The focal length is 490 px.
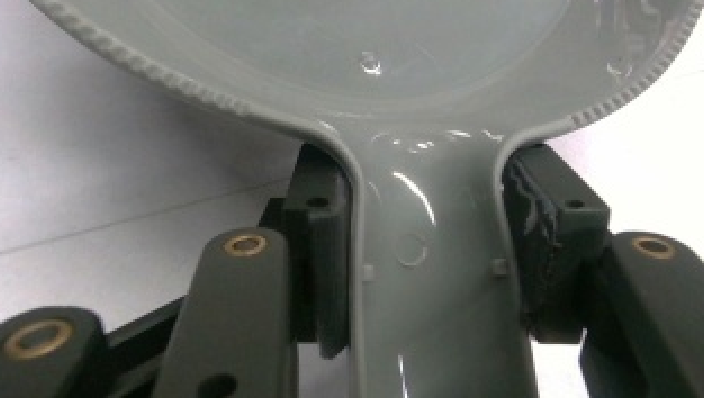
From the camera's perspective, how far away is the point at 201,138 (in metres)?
0.138

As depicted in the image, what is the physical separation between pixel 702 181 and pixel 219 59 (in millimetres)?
176

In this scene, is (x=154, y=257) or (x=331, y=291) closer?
(x=331, y=291)

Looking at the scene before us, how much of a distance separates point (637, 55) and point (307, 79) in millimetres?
80

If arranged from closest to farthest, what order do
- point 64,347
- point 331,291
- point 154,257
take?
point 64,347
point 331,291
point 154,257

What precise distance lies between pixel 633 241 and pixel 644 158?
116mm

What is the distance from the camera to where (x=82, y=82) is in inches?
5.33

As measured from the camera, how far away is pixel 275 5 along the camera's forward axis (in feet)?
0.388

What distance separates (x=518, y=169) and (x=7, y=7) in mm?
139

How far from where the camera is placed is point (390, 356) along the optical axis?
0.085 m

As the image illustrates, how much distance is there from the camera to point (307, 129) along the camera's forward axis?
0.094 meters

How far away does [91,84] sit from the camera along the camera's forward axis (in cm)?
13.6

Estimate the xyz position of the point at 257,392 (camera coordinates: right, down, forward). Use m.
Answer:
(-0.010, 0.021, 0.053)

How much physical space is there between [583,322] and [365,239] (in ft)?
0.138

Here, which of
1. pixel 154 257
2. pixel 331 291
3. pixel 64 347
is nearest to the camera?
pixel 64 347

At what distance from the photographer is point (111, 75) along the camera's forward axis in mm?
138

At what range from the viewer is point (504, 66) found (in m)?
0.129

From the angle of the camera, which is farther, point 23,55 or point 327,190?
point 23,55

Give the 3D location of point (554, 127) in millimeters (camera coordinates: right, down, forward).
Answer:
(43, -15, 101)

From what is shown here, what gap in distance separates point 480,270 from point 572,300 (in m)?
0.017

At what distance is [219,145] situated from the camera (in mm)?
138

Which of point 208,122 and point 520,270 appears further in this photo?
point 208,122

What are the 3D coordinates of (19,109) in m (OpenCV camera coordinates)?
(-0.083, -0.022, 0.129)
